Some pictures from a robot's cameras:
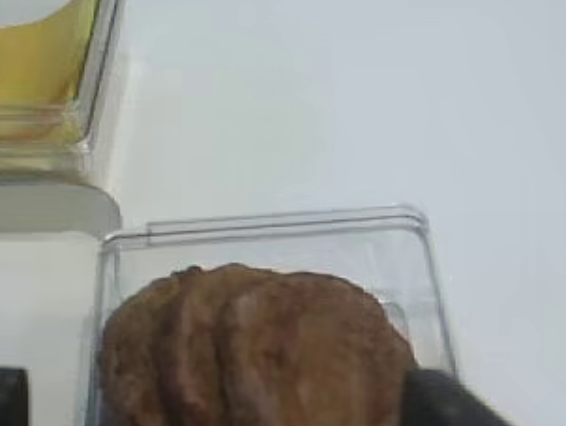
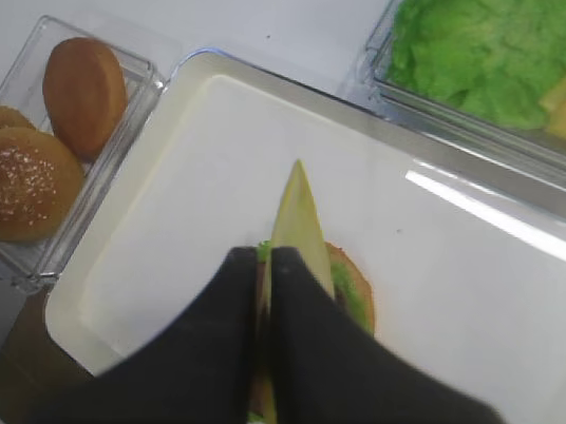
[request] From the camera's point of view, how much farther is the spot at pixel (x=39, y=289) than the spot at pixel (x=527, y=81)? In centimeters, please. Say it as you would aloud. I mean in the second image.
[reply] eight centimetres
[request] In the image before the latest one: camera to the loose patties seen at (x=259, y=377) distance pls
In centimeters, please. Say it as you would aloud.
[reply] thirty-one centimetres
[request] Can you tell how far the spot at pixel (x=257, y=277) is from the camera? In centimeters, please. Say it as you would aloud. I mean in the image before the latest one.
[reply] thirty-five centimetres
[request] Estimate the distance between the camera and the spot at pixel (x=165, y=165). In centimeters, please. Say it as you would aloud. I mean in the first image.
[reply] forty-six centimetres
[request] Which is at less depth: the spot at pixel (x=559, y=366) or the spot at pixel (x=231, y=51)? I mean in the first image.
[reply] the spot at pixel (x=559, y=366)
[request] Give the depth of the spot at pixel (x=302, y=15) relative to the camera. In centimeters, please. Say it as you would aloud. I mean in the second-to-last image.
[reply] fifty-four centimetres
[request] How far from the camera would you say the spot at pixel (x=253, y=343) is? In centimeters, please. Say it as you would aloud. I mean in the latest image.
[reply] eleven centimetres
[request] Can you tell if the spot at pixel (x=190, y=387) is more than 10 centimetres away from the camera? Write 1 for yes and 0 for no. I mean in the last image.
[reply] 0
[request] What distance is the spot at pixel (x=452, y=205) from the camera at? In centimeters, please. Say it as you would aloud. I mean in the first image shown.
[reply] forty-four centimetres
